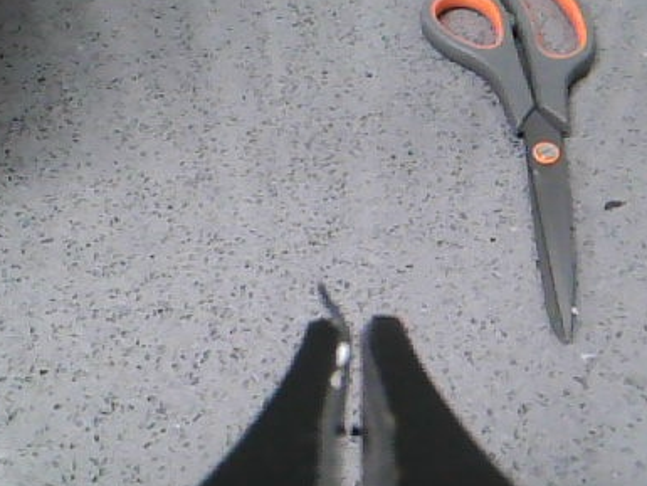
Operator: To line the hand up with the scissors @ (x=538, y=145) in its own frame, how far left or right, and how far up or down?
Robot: 76 millimetres to the right, then 46 millimetres down
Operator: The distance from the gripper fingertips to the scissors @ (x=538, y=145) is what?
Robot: 236 millimetres
